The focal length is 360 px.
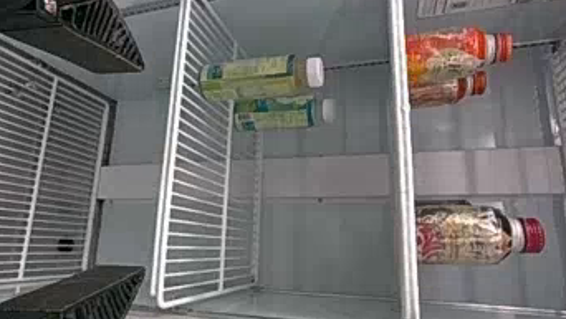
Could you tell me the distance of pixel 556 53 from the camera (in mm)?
658

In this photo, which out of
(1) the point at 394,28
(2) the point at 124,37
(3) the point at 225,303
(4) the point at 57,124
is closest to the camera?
(2) the point at 124,37

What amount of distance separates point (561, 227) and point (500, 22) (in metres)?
0.366

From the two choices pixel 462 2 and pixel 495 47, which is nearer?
pixel 495 47

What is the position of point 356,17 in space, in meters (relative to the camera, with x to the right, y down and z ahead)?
(0.123, -0.238, 0.609)

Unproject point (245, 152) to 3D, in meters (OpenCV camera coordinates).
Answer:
(-0.084, -0.015, 0.804)

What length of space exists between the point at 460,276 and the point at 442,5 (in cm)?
46.6

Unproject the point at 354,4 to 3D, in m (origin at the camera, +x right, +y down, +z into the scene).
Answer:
(0.113, -0.246, 0.574)

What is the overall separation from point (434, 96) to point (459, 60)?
127 mm

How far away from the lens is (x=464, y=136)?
27.72 inches

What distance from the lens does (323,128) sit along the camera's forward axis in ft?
2.554

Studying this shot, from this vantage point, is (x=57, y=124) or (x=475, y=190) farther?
(x=57, y=124)

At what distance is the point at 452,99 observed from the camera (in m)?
0.576

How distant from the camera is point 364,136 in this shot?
74.9 centimetres

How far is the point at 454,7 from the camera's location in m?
0.579

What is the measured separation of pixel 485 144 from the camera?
0.691 metres

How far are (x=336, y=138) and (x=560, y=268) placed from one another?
449 mm

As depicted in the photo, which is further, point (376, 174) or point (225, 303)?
point (376, 174)

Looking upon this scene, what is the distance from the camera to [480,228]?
382 millimetres

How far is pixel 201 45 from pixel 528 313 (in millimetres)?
684

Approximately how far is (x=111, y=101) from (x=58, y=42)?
0.918 m

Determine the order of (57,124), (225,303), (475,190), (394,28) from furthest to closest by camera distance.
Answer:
1. (57,124)
2. (475,190)
3. (225,303)
4. (394,28)

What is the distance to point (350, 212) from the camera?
721mm
